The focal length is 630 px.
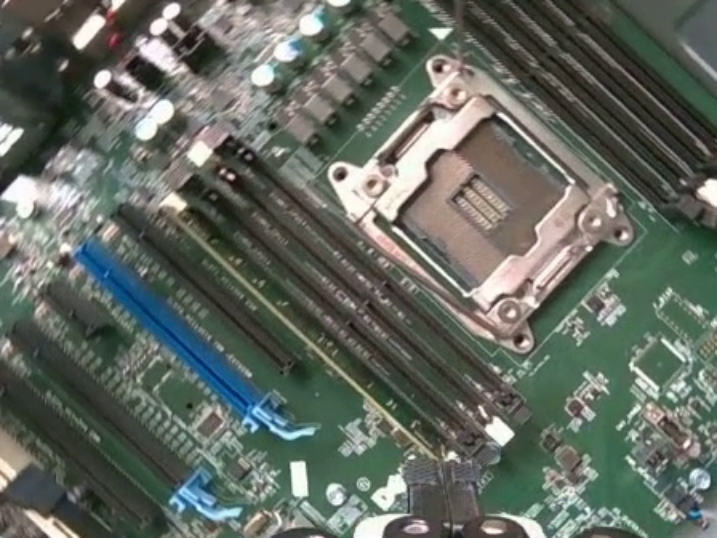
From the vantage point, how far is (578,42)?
0.230 metres

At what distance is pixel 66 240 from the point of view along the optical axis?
25.8cm

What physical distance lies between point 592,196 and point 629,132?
1.09 inches

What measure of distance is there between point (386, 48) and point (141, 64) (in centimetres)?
9.1

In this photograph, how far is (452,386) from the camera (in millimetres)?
236

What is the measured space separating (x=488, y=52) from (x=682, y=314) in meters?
0.126

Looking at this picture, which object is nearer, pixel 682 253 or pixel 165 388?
pixel 682 253

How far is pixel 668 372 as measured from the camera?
233 millimetres

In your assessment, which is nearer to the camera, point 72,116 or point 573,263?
point 573,263

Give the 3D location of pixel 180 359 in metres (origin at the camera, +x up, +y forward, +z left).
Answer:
(-0.035, 0.253, 0.069)

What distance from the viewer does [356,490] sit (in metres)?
0.247

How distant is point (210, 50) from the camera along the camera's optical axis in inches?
9.79

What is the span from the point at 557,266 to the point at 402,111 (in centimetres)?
8.4

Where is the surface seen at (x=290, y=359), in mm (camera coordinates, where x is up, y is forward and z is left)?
(-34, 238, 25)

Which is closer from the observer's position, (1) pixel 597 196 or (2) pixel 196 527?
(1) pixel 597 196

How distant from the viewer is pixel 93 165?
0.840 ft

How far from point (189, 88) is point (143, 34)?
0.090 ft

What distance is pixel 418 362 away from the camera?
0.240 meters

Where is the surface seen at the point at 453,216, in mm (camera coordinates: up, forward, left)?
(20, 238, -36)

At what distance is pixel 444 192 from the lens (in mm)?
238
